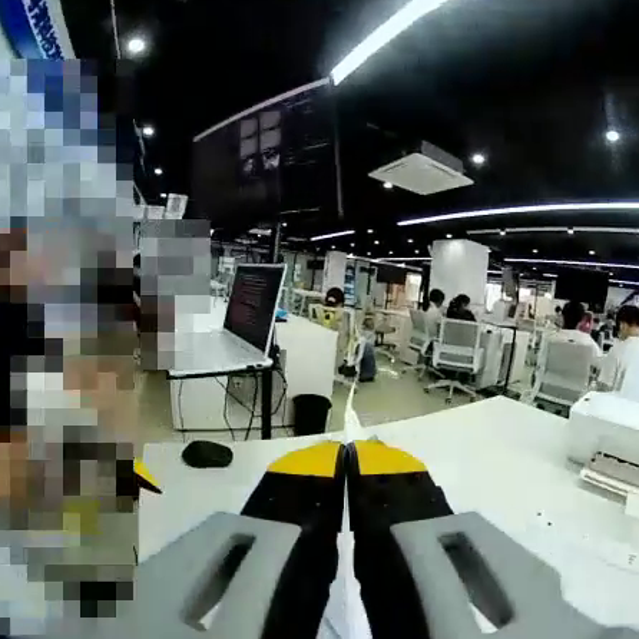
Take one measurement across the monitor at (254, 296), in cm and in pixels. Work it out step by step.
Actual size ≈ 22.0 cm
Edges: (245, 341), (261, 265)
Size in the image = √((261 − 245)² + (341 − 265)²) = 78 px
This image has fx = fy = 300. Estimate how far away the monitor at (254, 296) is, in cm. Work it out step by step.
Depth = focal length × actual size ÷ size in the image = 300 × 22.0 ÷ 78 = 84.6 cm
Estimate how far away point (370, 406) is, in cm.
278.7
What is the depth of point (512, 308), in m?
3.260
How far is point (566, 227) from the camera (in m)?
4.206
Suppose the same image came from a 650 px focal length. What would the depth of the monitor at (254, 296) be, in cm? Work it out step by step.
Depth = focal length × actual size ÷ size in the image = 650 × 22.0 ÷ 78 = 183.3 cm
